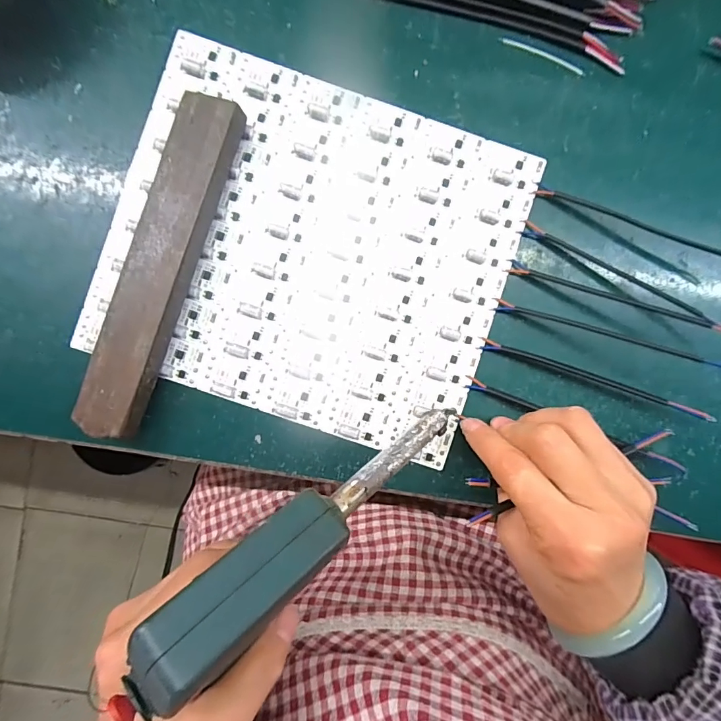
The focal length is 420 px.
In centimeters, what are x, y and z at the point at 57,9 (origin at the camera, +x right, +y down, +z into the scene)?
(-18.5, -21.3, 25.8)

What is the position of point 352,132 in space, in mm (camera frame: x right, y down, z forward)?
(-5, -141, 262)

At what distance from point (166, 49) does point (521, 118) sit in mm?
223

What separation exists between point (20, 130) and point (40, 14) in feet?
0.230

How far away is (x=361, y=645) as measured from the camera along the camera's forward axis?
0.864ft

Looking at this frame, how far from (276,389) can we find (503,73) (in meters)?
0.245

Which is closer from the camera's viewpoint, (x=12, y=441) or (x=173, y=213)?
(x=173, y=213)

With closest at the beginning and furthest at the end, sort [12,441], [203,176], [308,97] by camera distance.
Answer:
[203,176] → [308,97] → [12,441]

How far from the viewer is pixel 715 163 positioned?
270 mm

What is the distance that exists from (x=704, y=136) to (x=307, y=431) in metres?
0.313

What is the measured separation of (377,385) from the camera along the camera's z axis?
262 millimetres

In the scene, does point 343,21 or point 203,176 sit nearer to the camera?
point 203,176

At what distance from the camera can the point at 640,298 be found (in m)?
0.266

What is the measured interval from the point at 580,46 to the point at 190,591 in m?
0.359

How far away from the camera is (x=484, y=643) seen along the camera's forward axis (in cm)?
27.1

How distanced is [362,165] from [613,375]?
204 millimetres

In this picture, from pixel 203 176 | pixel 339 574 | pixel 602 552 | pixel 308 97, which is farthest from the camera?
pixel 339 574

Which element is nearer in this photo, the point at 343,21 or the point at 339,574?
the point at 343,21

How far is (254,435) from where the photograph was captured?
0.858ft

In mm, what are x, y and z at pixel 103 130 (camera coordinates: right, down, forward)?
(-156, -140, 258)

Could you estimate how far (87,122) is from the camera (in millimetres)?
257

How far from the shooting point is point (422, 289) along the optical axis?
263 millimetres

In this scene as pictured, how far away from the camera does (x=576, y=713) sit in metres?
0.280
